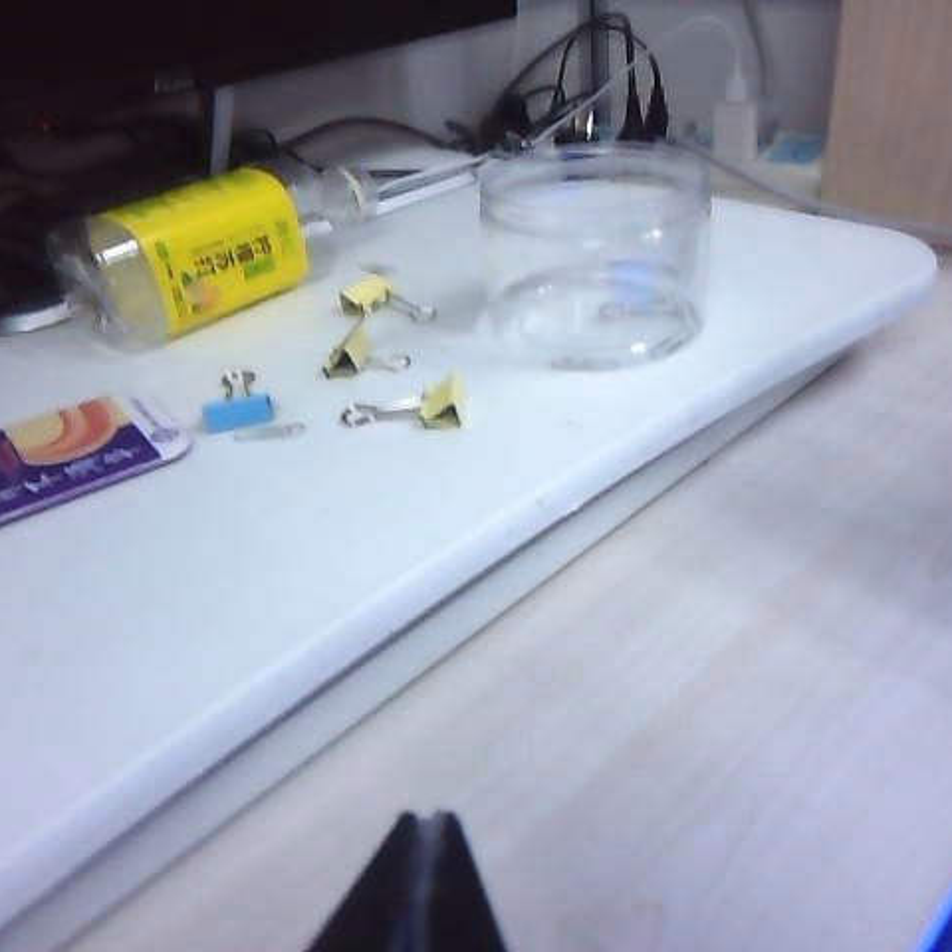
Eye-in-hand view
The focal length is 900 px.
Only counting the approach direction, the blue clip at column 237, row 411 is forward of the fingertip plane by 26 cm.
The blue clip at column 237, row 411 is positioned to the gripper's left.
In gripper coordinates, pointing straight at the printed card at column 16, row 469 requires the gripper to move down.
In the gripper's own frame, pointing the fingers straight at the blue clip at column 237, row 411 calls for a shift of 11 cm left and 7 cm down.
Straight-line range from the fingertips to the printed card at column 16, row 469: 31 cm.
